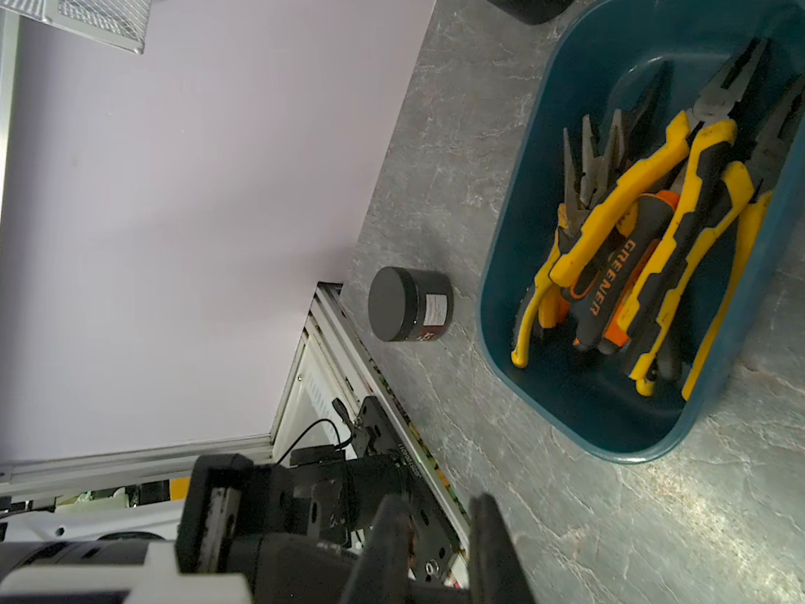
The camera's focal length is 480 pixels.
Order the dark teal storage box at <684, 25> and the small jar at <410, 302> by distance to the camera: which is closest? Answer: dark teal storage box
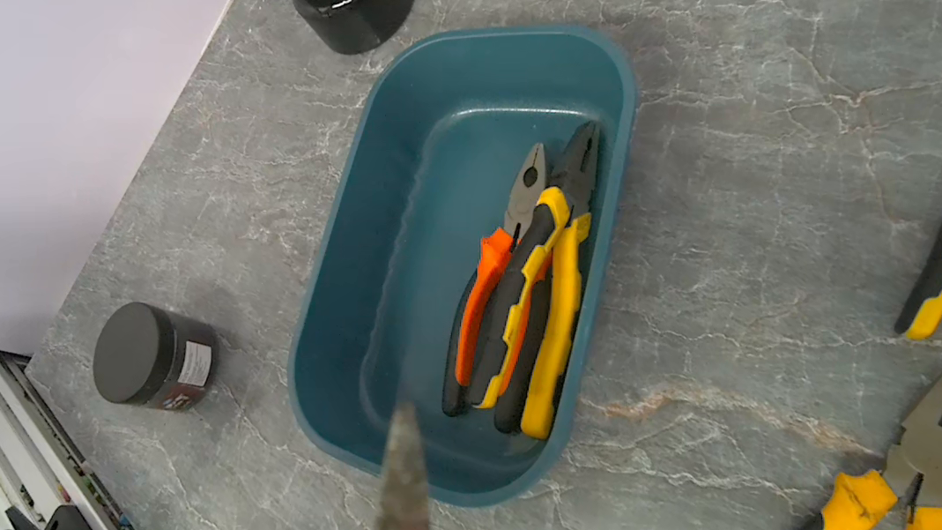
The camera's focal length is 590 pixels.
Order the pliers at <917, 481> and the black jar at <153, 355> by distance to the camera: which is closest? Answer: pliers
